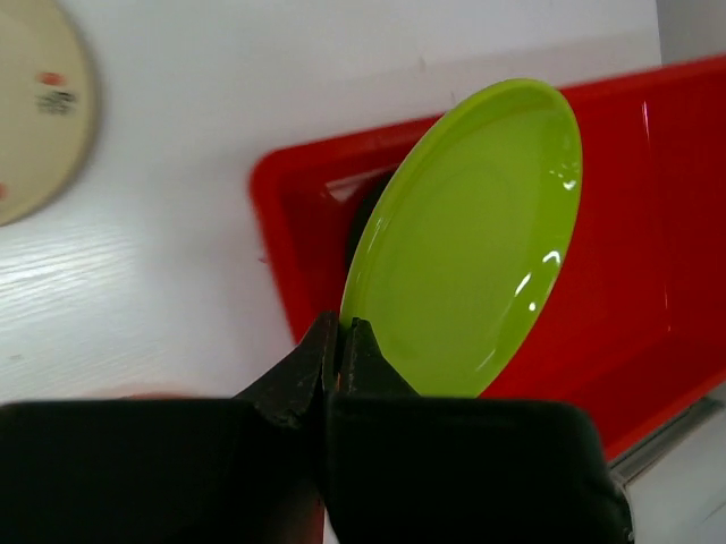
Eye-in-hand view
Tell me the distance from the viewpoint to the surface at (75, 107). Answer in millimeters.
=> roughly 247 mm
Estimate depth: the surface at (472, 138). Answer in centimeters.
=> roughly 16.3 cm
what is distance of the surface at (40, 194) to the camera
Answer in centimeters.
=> roughly 24.5 cm
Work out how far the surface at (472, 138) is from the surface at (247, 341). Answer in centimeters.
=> roughly 20.8 cm
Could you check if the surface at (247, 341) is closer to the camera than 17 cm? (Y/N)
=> N
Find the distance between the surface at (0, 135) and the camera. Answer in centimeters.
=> roughly 23.6 cm
